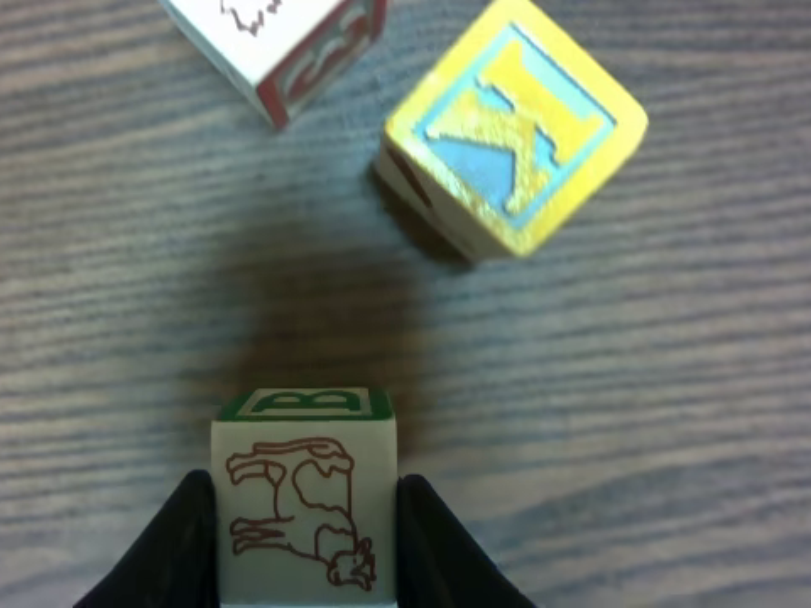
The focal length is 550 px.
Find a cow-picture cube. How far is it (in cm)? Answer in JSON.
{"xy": [304, 439], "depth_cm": 8.5}
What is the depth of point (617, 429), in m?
0.114
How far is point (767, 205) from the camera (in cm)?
11.1
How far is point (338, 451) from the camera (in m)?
0.085
